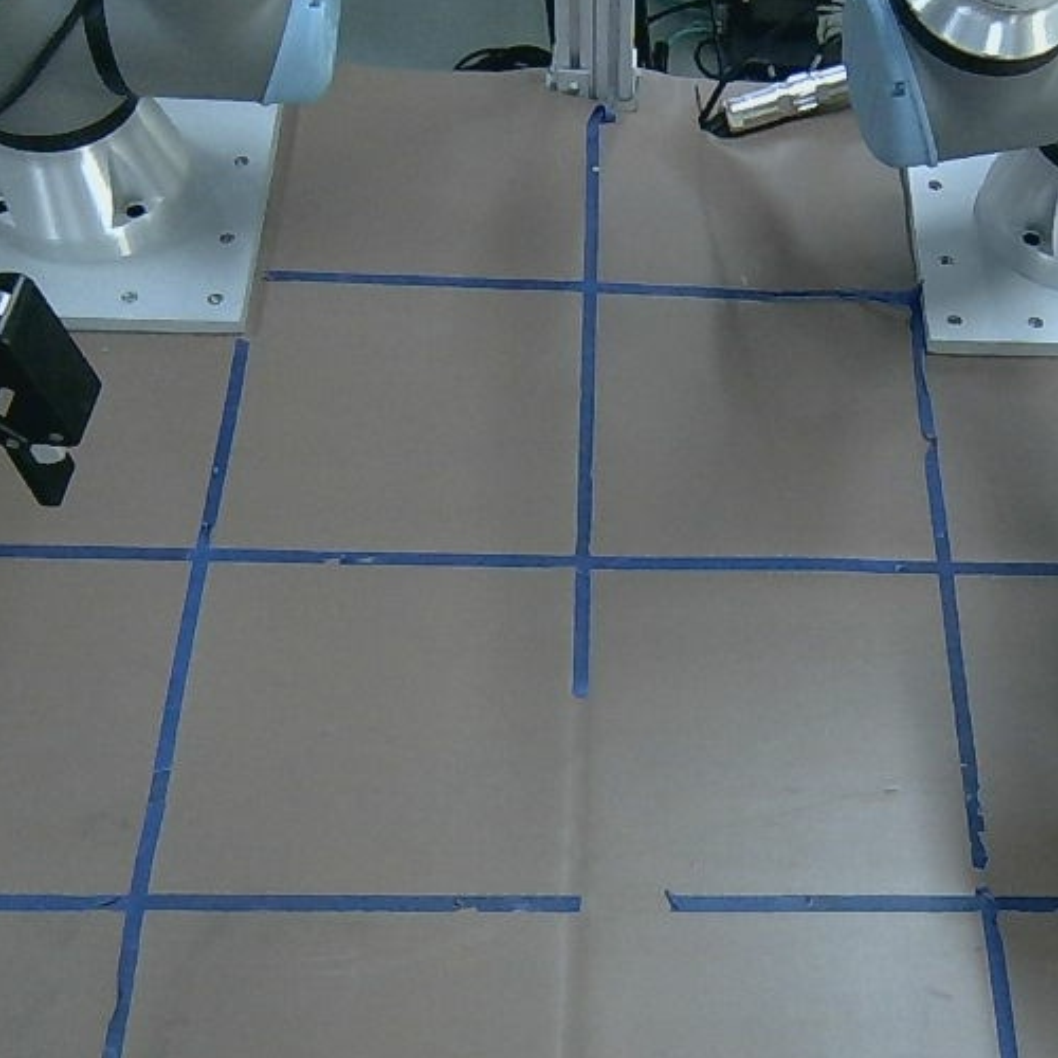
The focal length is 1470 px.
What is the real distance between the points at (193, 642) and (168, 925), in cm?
19.0
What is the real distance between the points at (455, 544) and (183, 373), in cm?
24.4
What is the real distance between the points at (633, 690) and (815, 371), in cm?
29.4
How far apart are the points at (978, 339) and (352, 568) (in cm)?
48.1
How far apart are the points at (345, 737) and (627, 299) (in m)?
0.404
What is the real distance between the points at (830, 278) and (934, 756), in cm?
40.0
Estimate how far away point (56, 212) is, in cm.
103.9
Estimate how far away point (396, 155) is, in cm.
115.5
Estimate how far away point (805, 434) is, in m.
1.035
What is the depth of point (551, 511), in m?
0.991
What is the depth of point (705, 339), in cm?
107.5
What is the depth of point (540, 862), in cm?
86.5
